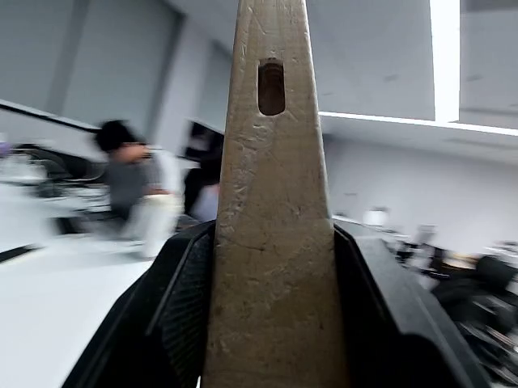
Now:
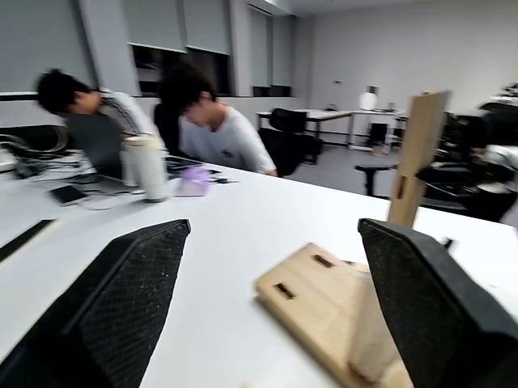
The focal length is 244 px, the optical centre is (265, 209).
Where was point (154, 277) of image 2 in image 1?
on the gripper
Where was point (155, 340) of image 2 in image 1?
on the gripper
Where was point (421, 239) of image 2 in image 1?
on the gripper
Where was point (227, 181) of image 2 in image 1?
hidden
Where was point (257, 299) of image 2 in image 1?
out of view
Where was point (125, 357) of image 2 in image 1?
on the gripper
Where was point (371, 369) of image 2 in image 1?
out of view
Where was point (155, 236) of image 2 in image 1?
on the gripper
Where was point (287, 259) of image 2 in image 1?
hidden
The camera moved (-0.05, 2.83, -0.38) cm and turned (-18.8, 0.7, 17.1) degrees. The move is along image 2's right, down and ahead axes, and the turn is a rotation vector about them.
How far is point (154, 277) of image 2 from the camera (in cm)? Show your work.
In image 1: it moves with the camera, so can't triangulate
Estimated depth: about 7.3 cm
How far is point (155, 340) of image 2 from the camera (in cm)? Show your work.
In image 1: it moves with the camera, so can't triangulate
Estimated depth: about 7.5 cm
